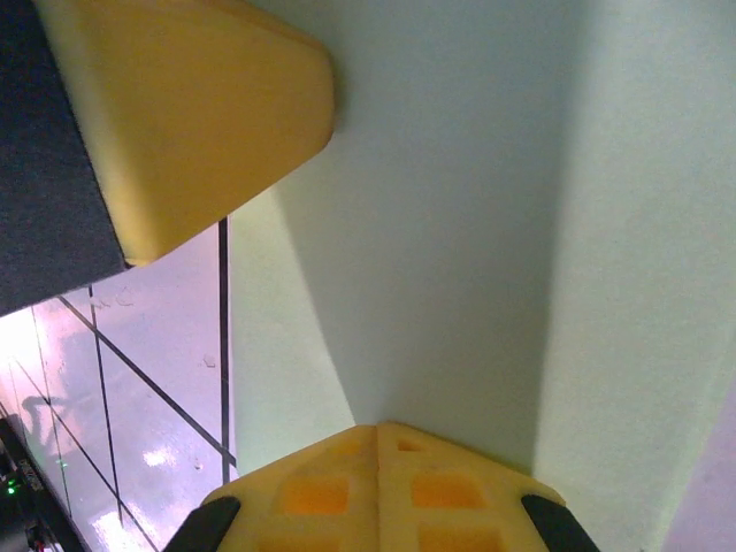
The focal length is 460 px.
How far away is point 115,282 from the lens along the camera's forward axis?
172 mm

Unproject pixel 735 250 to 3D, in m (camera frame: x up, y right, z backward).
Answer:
(0.003, 0.041, -0.050)

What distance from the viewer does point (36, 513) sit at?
1.183 ft

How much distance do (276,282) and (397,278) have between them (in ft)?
0.117

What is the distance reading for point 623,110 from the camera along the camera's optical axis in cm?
5.4

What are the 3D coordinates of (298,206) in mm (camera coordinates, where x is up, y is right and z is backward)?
(16, -14, -95)

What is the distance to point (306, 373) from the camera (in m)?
0.106

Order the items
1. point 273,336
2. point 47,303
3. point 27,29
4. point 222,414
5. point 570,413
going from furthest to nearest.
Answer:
1. point 47,303
2. point 222,414
3. point 273,336
4. point 570,413
5. point 27,29

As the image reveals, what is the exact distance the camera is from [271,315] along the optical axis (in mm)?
110

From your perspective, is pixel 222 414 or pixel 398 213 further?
pixel 222 414

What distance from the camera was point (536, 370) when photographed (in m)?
0.068

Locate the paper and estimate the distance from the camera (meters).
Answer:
(460,230), 0.072 meters

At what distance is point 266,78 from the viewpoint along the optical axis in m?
0.064

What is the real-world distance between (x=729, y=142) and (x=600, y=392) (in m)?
0.034

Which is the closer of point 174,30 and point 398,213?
point 174,30

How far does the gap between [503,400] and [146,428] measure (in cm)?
16.4

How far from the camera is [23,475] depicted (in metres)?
0.383
